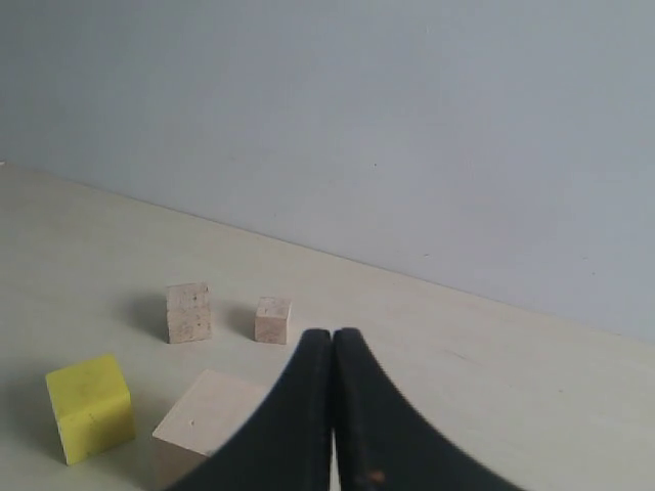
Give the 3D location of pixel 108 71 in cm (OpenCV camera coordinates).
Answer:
(-36.1, -25.8, 84.7)

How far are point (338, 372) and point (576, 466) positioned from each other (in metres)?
0.514

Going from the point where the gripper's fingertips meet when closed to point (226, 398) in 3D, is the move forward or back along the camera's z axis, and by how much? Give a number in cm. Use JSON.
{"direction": "forward", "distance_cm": 32.2}

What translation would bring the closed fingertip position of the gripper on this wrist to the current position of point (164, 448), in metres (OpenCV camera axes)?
(-0.130, 0.144, 0.285)

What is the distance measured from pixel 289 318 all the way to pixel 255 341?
50mm

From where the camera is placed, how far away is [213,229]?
0.862 metres

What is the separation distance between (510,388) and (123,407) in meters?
0.416

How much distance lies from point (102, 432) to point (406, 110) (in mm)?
507

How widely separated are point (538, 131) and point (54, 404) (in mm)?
592

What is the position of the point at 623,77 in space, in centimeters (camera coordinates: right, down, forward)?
(32.8, -16.4, 56.1)

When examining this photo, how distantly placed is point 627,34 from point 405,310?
0.416m

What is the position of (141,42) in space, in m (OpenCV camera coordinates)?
(-0.289, -0.288, 0.797)

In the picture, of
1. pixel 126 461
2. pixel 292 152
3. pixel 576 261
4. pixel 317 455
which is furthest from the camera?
pixel 292 152

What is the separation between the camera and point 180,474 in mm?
414

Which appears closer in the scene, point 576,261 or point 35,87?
point 576,261

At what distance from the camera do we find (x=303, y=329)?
2.129ft

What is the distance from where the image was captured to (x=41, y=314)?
64.2cm

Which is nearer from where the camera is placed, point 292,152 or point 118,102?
point 292,152

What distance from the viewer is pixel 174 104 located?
82.2 centimetres

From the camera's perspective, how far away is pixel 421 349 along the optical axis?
0.631 meters

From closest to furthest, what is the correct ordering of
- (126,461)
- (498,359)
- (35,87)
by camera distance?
1. (126,461)
2. (498,359)
3. (35,87)

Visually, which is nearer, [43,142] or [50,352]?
[50,352]

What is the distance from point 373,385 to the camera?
3.51 inches

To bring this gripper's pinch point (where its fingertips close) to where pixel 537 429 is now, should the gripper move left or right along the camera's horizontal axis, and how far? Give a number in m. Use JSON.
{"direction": "right", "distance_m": 0.222}

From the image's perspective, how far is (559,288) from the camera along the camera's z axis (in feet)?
2.267

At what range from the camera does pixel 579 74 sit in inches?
22.72

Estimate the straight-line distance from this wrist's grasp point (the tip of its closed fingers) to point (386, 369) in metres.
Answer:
0.500
